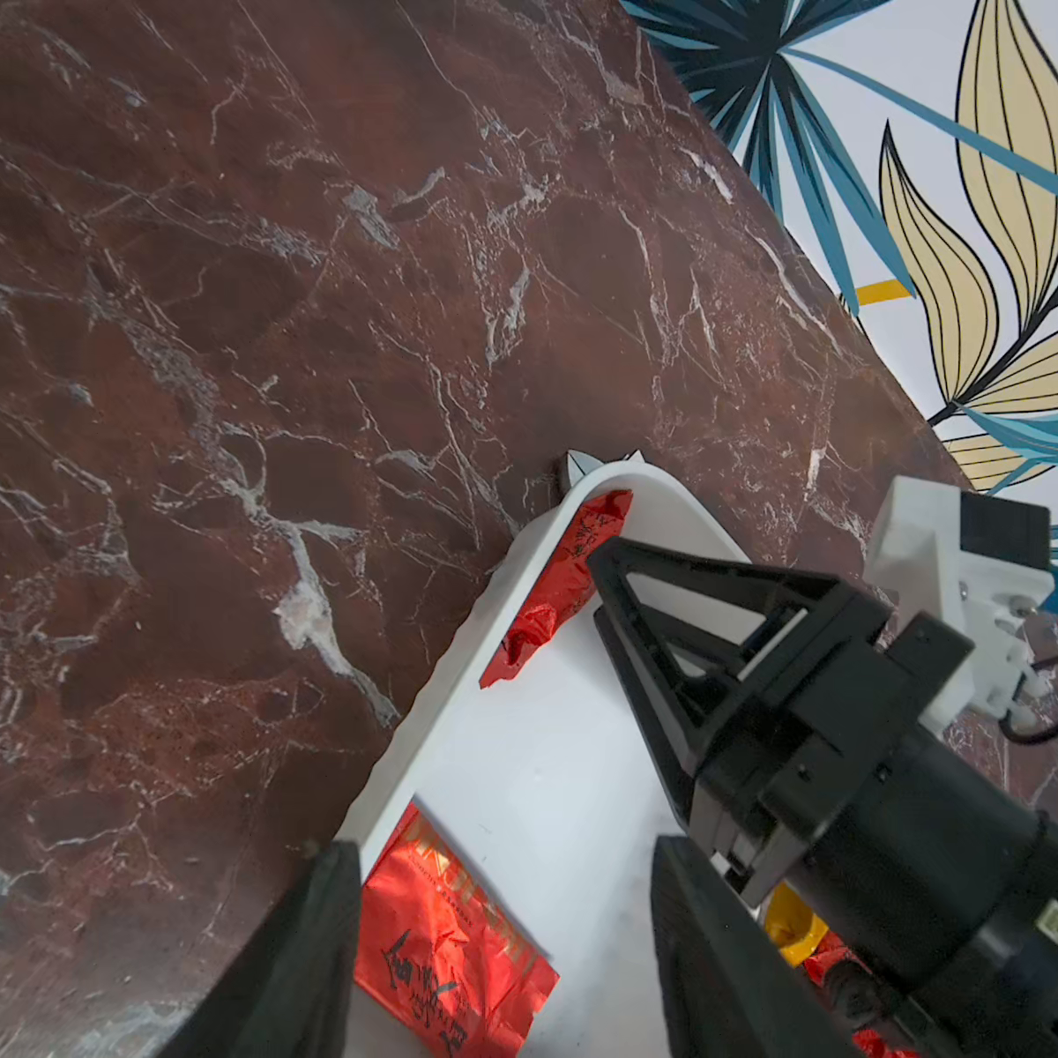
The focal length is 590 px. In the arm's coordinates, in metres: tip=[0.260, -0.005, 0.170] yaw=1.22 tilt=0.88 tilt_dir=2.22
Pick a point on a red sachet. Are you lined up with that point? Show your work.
Red sachet: at (450, 964)
Going straight down, the gripper lands at: (275, 759)
Gap right in the image ≈ 0.066 m
Gap up in the image ≈ -0.073 m
Image right, in the arm's axes = (cos(yaw), sin(yaw)) = (cos(1.22), sin(1.22)) = (0.344, 0.939)
Image up, in the arm's axes = (-sin(yaw), cos(yaw)) = (-0.939, 0.344)
Move = gap right × image right + gap up × image up = 0.066 × (0.344, 0.939) + (-0.073) × (-0.939, 0.344) = (0.091, 0.037) m
Target = tip + move = (0.260, -0.005) + (0.091, 0.037) = (0.351, 0.032) m
Length of the move = √(0.091² + 0.037²) = 0.098 m
Lined up (within 0.02 m)? 0.098 ≥ 0.02, so no
